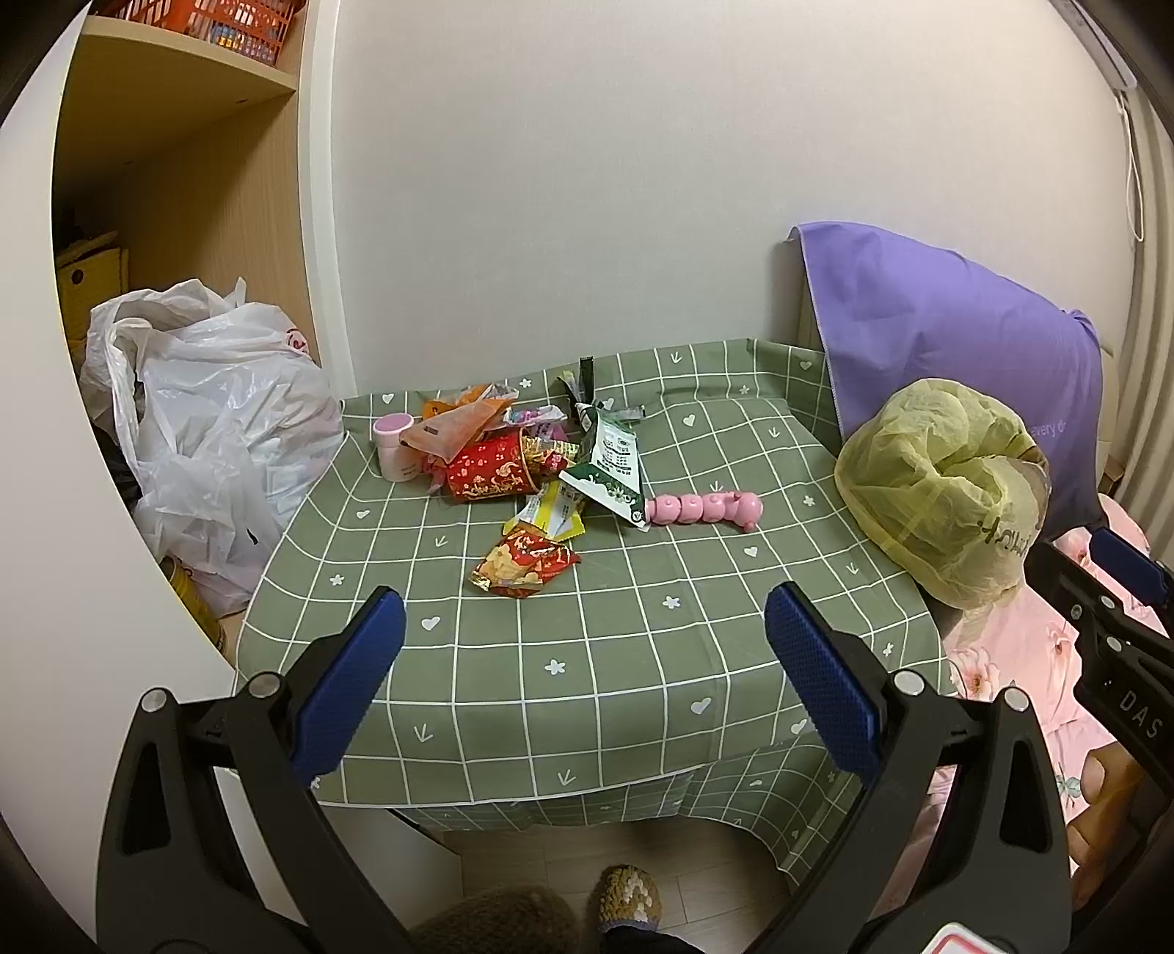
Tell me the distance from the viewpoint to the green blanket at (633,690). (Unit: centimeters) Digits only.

28.1

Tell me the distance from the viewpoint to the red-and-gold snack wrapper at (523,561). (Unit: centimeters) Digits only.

35.8

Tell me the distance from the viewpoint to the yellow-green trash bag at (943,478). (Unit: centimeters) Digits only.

28.9

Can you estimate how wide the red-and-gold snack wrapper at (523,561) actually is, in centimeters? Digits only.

6.4

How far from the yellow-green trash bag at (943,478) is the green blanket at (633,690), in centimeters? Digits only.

30.2

